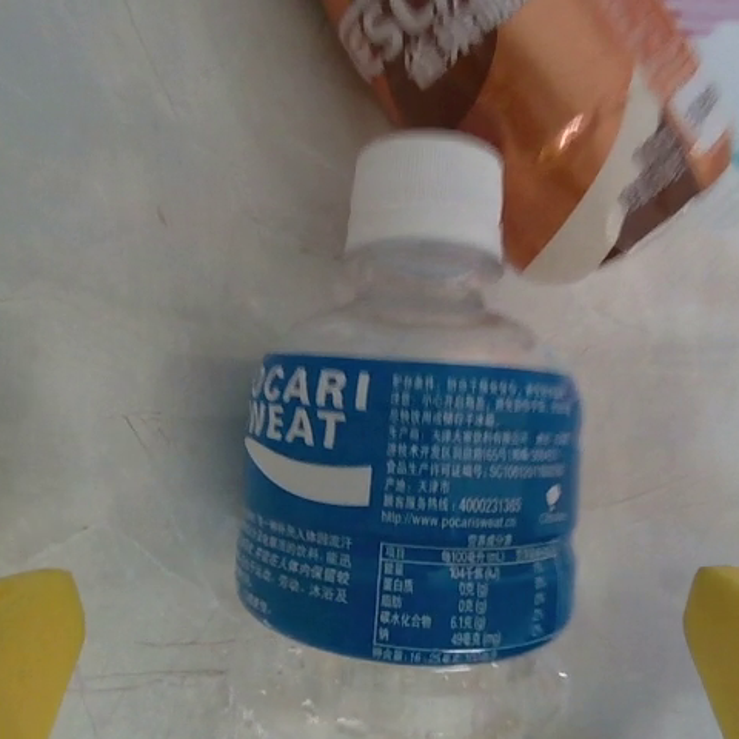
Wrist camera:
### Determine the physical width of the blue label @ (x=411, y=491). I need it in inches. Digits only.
2.2

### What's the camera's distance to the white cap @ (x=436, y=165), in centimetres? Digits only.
10.3

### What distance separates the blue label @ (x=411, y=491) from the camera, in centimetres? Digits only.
9.0

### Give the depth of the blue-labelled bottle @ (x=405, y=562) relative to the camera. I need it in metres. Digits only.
0.090

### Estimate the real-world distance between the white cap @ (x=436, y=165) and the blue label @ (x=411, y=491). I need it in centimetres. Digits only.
5.5

